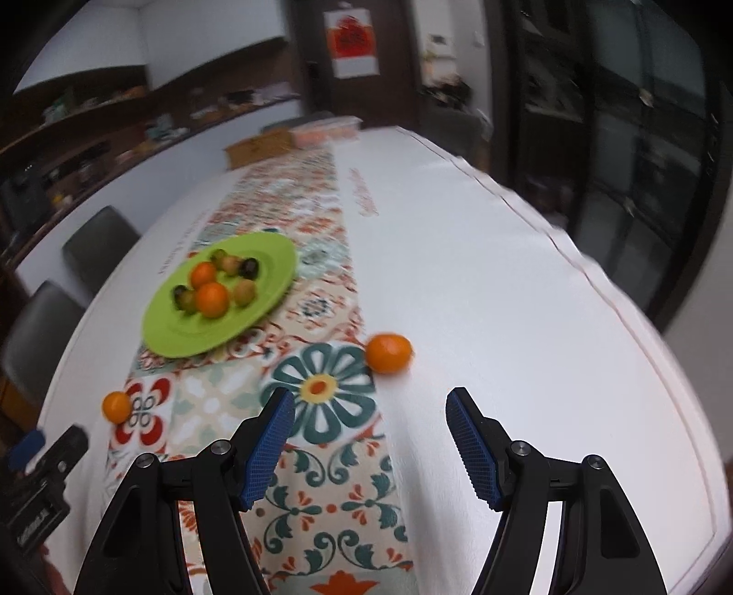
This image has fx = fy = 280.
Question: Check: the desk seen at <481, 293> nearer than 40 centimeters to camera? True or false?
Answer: true

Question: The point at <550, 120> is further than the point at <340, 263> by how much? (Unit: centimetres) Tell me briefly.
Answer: By about 104.7 centimeters.

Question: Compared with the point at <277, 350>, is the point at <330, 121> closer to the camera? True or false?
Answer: false

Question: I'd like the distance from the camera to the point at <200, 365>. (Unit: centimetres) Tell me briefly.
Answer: Around 23.9 centimeters.

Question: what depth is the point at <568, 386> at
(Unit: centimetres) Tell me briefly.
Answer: Looks like 17.7 centimeters.

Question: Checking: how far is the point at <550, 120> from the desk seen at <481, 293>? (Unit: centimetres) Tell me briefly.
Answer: Close to 214.8 centimeters.

